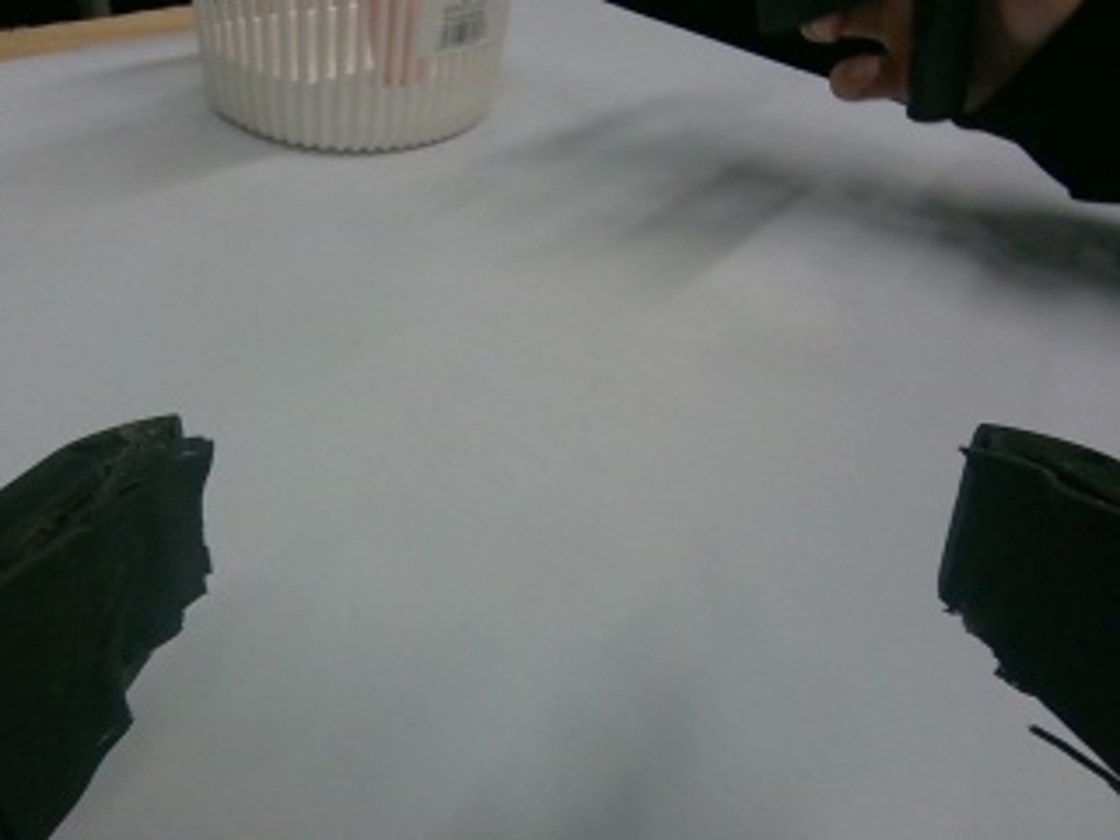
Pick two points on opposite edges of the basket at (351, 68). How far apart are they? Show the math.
Physical span ≈ 13.6 cm
Opposite edges: (204, 77), (495, 77)
Span in the image = 495 - 204 = 291 px
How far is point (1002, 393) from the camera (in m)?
0.284
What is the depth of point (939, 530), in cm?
22.4
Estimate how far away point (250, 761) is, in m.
0.148
